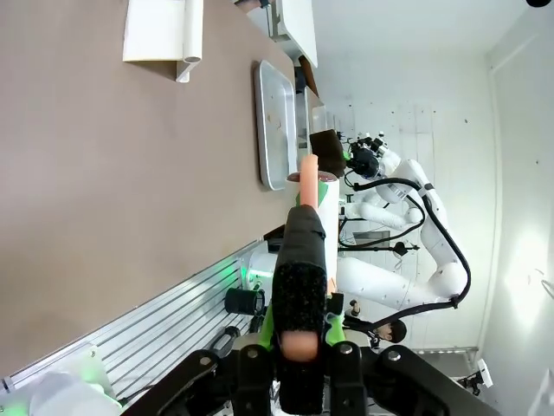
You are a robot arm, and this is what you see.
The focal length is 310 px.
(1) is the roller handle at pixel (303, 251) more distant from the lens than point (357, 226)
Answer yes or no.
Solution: No.
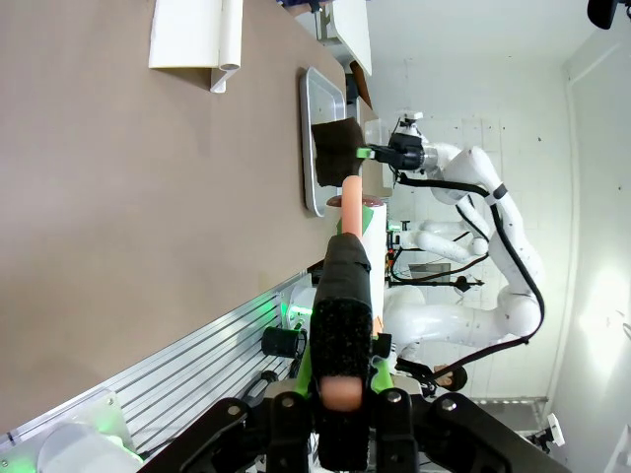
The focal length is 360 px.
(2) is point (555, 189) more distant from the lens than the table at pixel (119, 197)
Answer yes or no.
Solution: Yes.
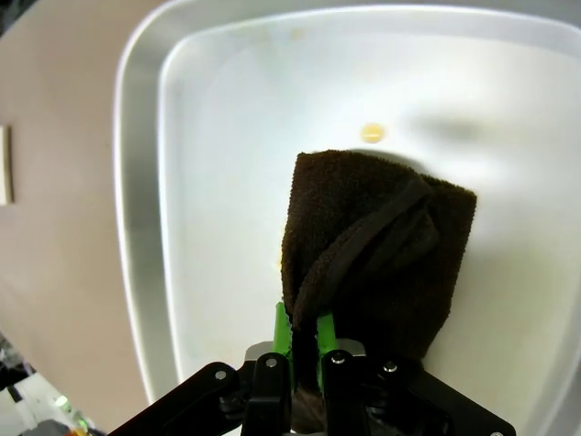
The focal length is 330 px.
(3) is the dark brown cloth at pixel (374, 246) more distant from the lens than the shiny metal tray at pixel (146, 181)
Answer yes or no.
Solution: No.
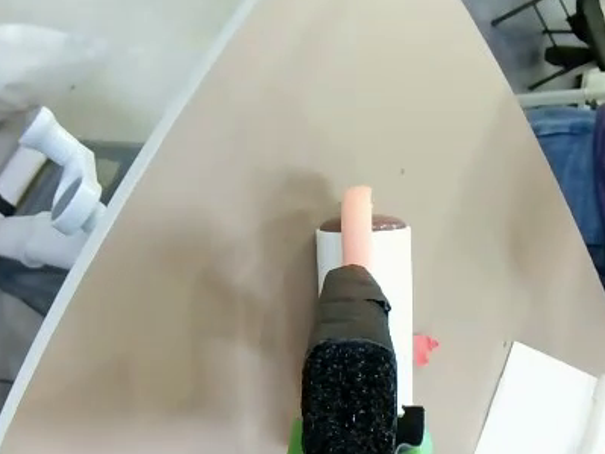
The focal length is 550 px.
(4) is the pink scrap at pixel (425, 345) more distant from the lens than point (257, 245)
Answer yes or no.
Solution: Yes.
